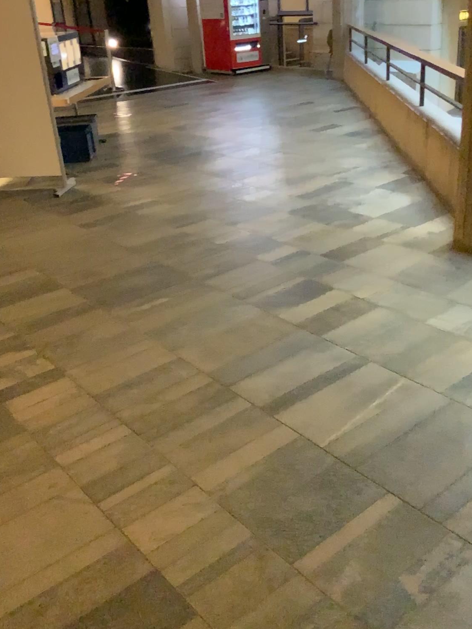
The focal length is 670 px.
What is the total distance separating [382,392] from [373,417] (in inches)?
7.4

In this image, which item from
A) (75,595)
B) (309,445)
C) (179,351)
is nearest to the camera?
(75,595)

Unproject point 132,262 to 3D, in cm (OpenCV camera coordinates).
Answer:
(-67, -34, 435)

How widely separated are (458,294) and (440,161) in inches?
56.4

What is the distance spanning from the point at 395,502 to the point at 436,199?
3162 millimetres

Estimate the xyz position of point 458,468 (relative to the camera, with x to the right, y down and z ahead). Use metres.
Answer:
(0.78, 0.54, 2.36)

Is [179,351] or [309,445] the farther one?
[179,351]

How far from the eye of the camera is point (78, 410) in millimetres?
2864

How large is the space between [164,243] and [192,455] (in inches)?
91.5

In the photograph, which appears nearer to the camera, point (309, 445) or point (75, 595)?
point (75, 595)

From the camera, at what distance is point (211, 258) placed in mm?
4292

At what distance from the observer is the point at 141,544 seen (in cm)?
217

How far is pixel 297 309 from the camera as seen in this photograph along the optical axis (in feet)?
11.7

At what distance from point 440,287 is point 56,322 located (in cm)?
209

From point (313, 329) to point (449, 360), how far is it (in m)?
0.69

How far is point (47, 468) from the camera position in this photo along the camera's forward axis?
2.54 m

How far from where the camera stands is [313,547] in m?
2.09

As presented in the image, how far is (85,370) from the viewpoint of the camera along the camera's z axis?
10.4 ft

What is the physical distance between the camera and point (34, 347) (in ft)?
11.2

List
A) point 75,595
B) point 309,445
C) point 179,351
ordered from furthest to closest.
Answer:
1. point 179,351
2. point 309,445
3. point 75,595

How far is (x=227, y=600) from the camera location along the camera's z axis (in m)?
1.94

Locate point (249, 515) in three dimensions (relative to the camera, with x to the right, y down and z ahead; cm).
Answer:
(5, 66, 224)
